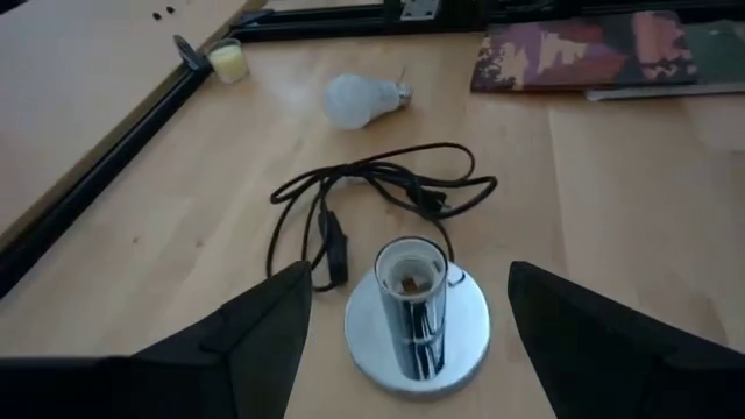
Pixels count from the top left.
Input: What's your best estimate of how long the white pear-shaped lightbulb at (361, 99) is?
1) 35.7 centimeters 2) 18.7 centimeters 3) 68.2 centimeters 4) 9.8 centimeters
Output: 4) 9.8 centimeters
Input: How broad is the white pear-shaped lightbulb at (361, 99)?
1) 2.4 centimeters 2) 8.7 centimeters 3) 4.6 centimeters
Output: 3) 4.6 centimeters
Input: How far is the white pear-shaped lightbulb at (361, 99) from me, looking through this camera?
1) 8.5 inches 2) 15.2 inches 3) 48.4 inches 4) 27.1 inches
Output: 2) 15.2 inches
